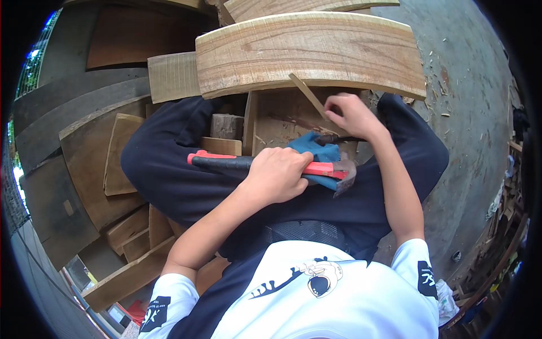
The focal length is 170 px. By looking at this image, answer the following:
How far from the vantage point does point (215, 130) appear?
0.530 metres

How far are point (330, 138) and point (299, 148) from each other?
0.388ft

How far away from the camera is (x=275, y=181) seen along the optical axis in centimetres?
26.9

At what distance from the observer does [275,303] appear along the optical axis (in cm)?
16.8

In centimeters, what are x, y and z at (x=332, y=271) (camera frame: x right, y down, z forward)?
(8.6, 13.3, 19.9)

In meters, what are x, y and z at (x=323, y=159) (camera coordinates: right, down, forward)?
(0.105, -0.027, 0.327)

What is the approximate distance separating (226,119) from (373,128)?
0.415m

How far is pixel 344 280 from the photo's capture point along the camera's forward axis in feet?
0.609

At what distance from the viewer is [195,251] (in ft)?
0.844

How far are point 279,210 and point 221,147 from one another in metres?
0.291

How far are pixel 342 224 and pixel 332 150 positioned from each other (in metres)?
0.165

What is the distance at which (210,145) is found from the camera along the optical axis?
1.739 ft

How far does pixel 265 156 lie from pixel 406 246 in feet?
1.060

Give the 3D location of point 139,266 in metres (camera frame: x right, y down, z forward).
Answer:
(-0.531, 0.382, 0.483)

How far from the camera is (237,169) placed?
32.2cm

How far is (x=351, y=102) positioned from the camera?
29.3 cm

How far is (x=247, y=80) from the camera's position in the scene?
0.323m
